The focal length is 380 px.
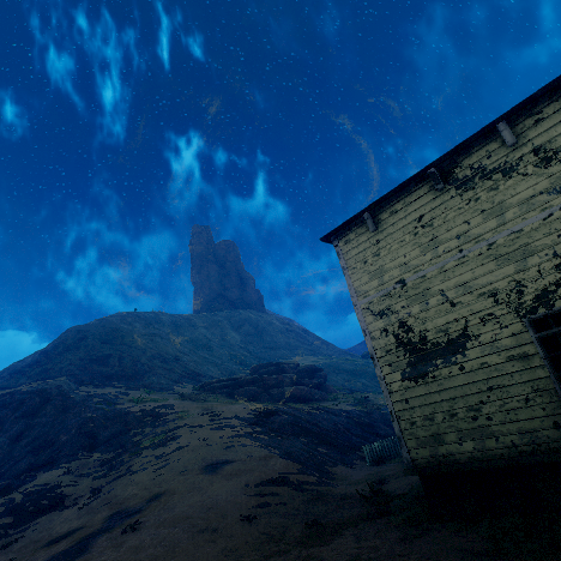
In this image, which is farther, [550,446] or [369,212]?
[369,212]

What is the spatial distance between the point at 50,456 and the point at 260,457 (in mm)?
14523

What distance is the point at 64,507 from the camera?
1567 centimetres

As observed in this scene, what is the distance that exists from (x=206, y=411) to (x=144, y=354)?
22.6 metres

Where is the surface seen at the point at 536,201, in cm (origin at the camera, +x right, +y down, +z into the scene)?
(476, -143, 768)

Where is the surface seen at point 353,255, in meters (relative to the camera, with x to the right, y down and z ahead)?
(1.88, -0.61, 10.40)

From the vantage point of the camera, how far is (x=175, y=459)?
54.9 feet

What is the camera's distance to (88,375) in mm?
36858

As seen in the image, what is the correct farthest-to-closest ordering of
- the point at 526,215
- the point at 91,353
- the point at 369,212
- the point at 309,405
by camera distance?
the point at 91,353 > the point at 309,405 > the point at 369,212 > the point at 526,215

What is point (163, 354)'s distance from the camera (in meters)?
45.0

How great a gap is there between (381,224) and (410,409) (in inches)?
176

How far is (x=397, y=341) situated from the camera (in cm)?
925

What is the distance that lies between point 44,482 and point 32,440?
7.77 m

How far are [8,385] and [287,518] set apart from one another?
130 feet

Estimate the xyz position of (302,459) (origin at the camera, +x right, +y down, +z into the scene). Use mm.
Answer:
(983, 8456, 17696)

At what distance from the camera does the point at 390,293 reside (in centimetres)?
953

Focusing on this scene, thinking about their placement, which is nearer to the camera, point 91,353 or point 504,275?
point 504,275

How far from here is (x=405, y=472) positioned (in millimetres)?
8638

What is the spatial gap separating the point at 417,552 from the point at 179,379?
35.4m

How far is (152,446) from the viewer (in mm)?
19401

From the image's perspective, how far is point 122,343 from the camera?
4422 centimetres

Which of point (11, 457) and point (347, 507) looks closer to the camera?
point (347, 507)

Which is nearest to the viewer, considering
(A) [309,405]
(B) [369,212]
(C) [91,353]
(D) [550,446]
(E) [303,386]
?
(D) [550,446]
